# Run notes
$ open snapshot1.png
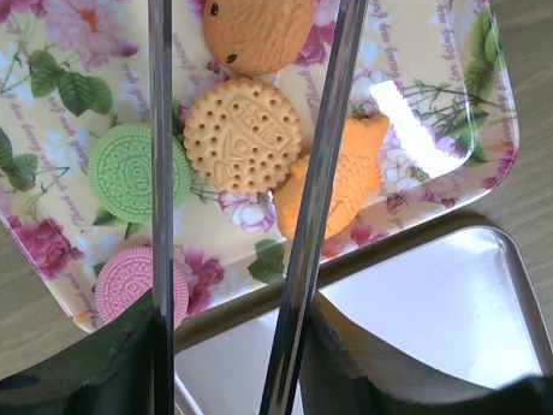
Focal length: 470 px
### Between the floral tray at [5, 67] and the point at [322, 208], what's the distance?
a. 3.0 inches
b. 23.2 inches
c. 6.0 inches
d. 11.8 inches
c

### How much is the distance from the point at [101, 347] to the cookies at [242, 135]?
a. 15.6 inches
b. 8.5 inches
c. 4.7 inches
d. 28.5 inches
c

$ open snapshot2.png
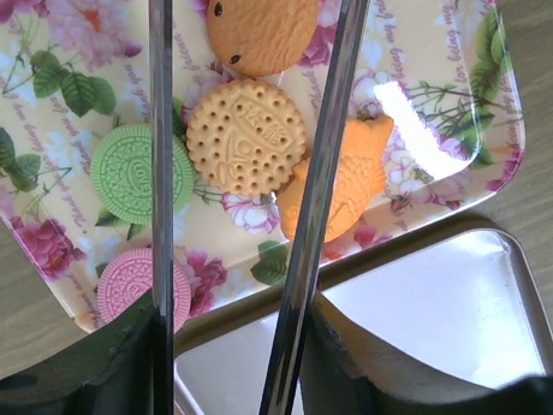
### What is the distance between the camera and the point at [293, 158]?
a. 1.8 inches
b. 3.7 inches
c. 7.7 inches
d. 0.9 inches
c

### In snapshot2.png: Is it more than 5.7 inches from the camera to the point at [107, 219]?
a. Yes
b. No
a

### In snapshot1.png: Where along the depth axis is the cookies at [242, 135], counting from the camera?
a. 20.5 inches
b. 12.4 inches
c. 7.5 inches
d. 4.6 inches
c

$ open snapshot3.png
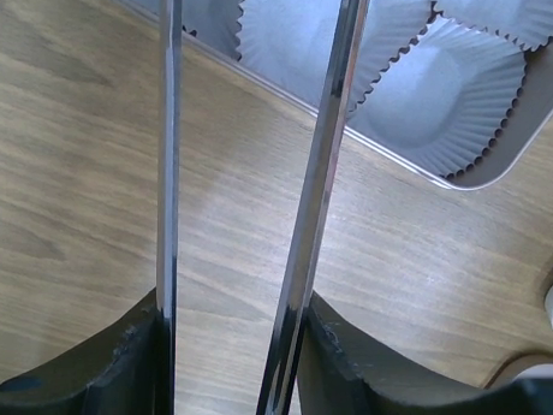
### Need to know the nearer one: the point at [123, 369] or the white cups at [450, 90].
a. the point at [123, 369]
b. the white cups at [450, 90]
a

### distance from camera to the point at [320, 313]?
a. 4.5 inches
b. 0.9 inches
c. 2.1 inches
a

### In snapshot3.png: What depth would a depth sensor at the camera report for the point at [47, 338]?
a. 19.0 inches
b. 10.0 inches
b

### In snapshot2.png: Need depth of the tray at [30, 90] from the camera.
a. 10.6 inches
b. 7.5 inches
b

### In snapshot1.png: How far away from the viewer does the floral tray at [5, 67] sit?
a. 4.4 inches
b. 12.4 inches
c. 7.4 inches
c

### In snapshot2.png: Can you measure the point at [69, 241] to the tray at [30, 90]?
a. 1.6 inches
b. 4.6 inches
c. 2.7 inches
c

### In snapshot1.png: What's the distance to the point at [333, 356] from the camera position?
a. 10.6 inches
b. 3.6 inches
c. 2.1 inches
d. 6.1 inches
b

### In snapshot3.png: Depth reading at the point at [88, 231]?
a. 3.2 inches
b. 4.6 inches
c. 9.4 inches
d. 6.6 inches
c

